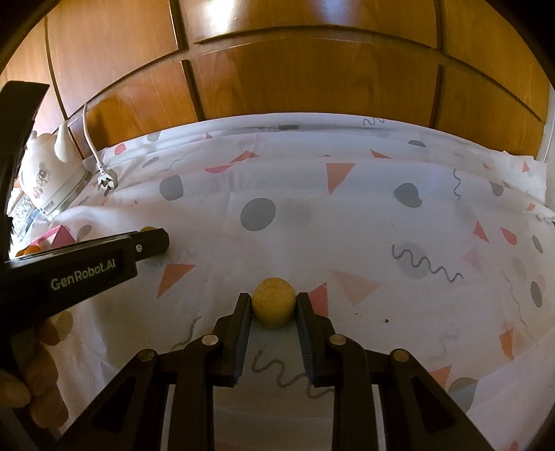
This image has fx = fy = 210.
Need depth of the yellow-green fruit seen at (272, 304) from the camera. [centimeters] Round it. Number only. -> 11
